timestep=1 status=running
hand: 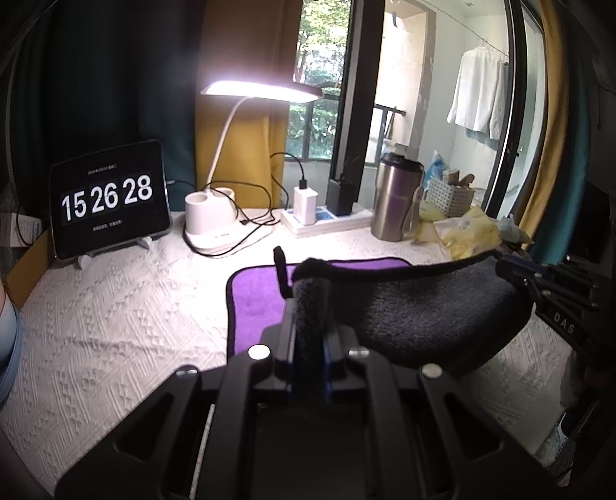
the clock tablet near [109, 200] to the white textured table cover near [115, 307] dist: 20.1 centimetres
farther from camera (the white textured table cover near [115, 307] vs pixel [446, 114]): pixel [446, 114]
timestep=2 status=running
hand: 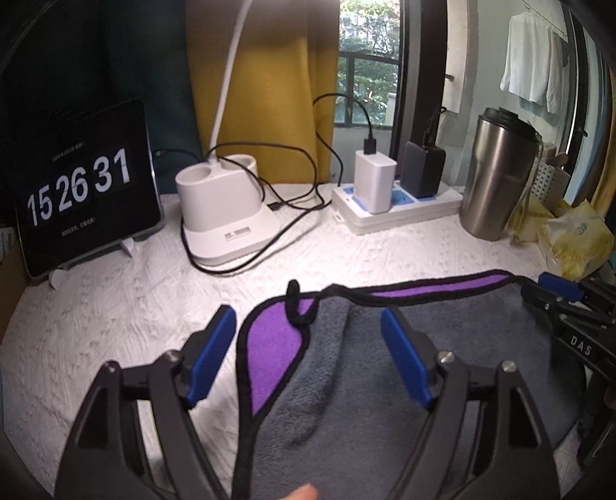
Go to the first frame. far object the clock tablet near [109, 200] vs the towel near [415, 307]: the clock tablet
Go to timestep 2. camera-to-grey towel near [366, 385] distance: 12.7 centimetres
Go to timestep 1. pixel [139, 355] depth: 18.7 centimetres
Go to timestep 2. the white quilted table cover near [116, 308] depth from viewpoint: 16.7 centimetres
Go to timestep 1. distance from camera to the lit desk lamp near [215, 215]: 38.4 centimetres
